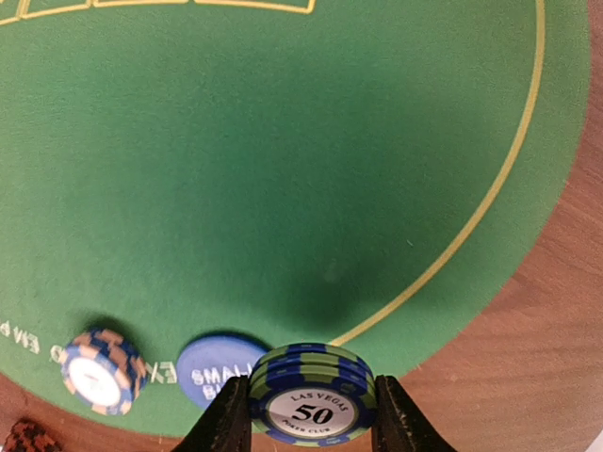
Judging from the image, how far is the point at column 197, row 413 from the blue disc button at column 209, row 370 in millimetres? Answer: 37 millimeters
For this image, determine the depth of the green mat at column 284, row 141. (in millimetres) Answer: 106 millimeters
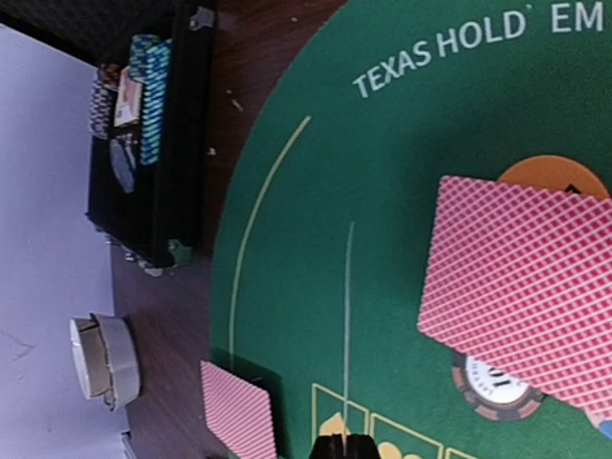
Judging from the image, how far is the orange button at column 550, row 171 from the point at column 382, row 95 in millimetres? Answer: 84 millimeters
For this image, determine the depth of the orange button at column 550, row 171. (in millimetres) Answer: 124 millimeters
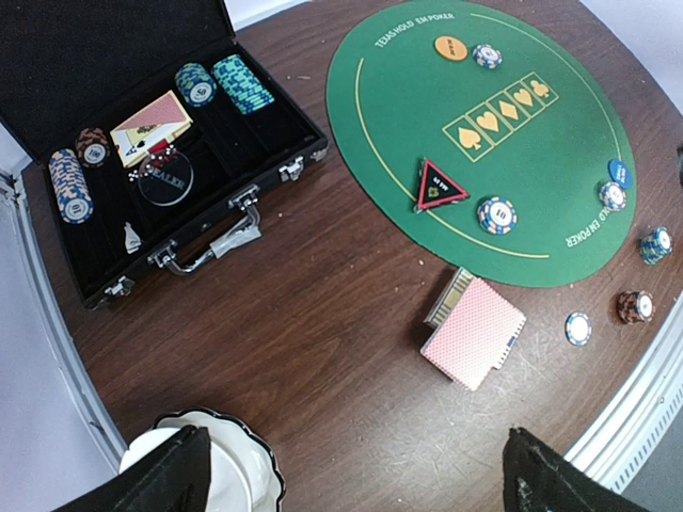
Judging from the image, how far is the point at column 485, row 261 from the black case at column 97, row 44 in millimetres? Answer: 498 millimeters
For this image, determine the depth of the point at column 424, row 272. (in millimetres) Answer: 363 millimeters
